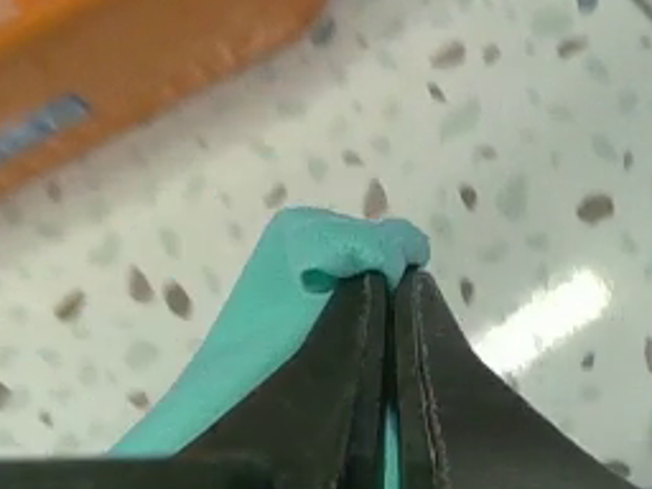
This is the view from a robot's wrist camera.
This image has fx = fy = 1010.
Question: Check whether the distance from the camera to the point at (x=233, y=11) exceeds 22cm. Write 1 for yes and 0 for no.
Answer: 1

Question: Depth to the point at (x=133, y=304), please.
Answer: 54.4cm

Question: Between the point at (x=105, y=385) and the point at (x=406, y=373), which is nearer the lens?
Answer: the point at (x=406, y=373)

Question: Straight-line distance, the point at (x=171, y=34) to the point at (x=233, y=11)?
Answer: 3.2cm

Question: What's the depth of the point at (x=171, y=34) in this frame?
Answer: 46.8cm

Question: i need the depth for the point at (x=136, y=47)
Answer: 46.6cm

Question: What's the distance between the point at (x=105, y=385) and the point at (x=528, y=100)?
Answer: 26.7cm

